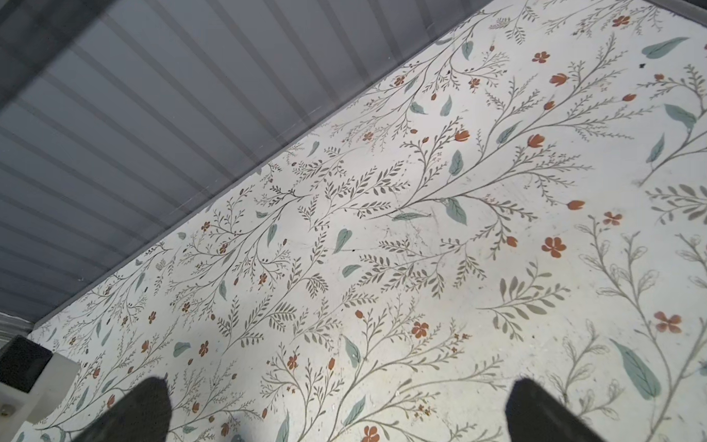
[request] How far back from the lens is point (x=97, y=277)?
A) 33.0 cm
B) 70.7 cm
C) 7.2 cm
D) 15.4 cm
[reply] B
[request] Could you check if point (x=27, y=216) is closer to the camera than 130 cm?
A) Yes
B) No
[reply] A
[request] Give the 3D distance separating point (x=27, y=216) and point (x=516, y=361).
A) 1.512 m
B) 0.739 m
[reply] B
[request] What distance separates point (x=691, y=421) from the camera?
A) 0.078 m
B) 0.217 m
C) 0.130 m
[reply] B
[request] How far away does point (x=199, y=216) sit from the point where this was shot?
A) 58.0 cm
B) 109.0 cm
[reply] A
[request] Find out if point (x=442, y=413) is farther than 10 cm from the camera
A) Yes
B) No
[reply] A
